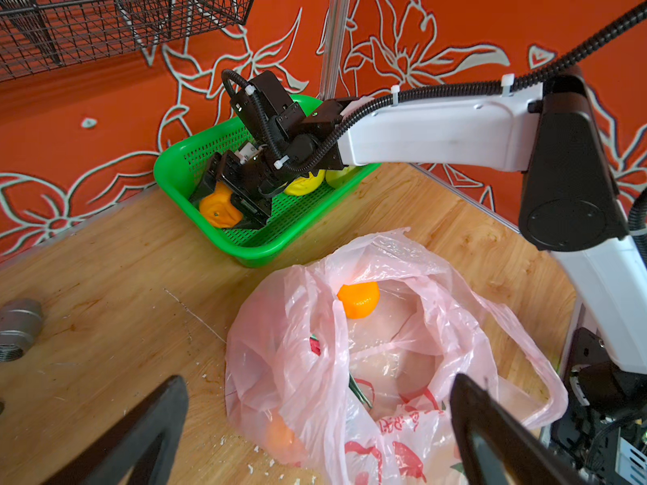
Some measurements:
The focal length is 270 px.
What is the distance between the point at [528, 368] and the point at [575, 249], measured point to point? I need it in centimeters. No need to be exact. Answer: 28 centimeters
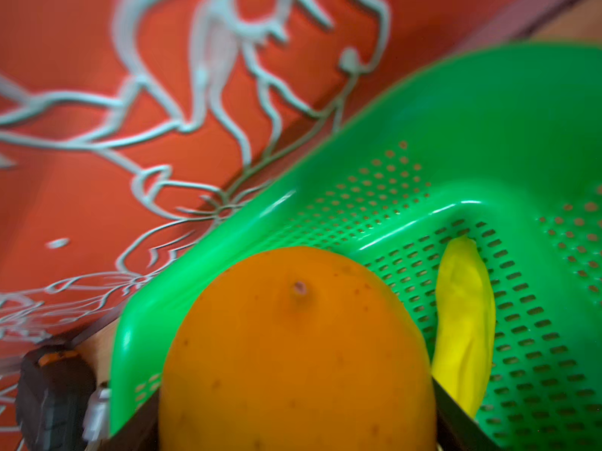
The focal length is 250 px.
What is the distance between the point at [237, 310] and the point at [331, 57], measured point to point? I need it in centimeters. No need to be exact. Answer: 17 centimeters
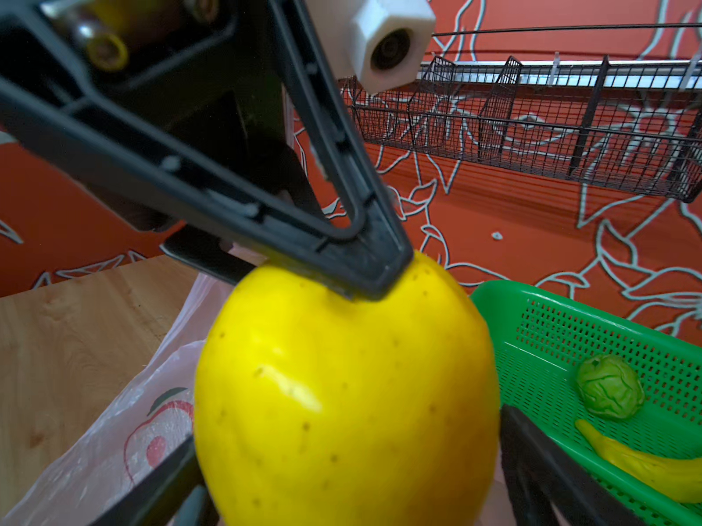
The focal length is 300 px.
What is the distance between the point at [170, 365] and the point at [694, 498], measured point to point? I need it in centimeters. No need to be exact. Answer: 50 centimeters
